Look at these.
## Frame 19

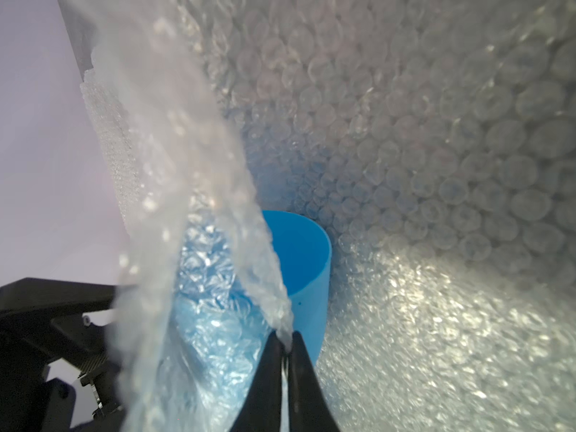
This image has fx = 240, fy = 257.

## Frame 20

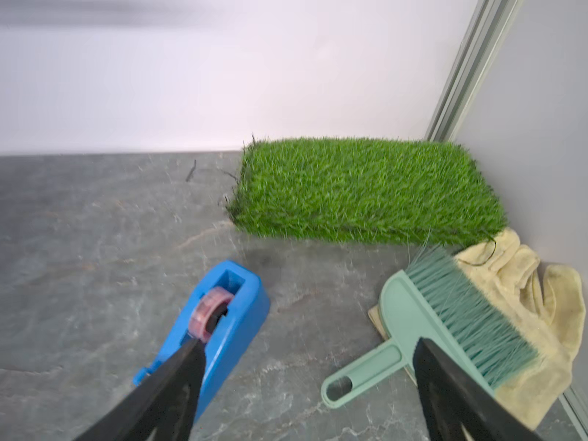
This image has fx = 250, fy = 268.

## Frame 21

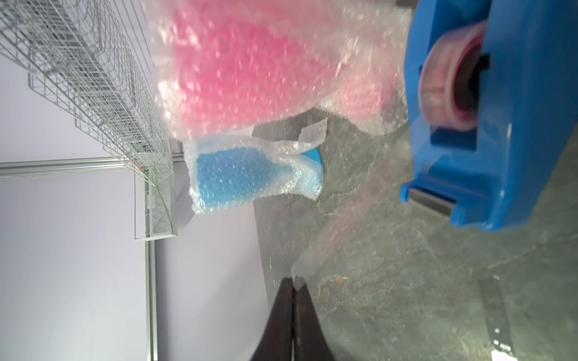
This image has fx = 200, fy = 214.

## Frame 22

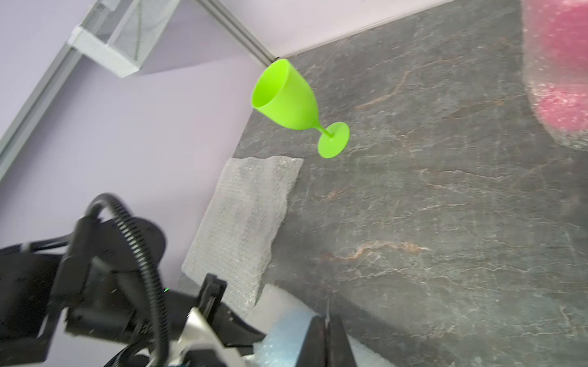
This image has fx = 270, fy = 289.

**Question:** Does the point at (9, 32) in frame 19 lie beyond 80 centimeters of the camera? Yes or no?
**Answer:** No.

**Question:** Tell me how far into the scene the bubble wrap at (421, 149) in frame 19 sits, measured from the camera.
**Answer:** 9.8 centimeters.

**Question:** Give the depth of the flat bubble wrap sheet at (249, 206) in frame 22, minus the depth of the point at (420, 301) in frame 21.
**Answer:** 45.1 centimeters.

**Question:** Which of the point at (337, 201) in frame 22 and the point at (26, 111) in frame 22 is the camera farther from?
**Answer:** The point at (26, 111) in frame 22.

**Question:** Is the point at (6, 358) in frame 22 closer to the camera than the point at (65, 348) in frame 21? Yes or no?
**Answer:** Yes.

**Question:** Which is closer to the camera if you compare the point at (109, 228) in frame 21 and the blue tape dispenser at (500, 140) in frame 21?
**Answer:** The blue tape dispenser at (500, 140) in frame 21.

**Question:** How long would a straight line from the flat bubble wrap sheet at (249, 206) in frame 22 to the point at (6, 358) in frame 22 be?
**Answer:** 41.9 centimeters.

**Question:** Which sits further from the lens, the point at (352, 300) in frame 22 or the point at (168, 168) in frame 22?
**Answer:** The point at (168, 168) in frame 22.

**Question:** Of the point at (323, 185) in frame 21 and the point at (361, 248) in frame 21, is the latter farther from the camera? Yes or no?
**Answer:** No.

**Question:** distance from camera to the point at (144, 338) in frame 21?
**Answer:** 65.6 centimeters.

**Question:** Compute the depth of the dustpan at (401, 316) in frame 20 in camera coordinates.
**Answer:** 24.5 centimeters.

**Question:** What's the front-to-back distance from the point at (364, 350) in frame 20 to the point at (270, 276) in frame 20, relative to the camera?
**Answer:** 4.8 centimeters.

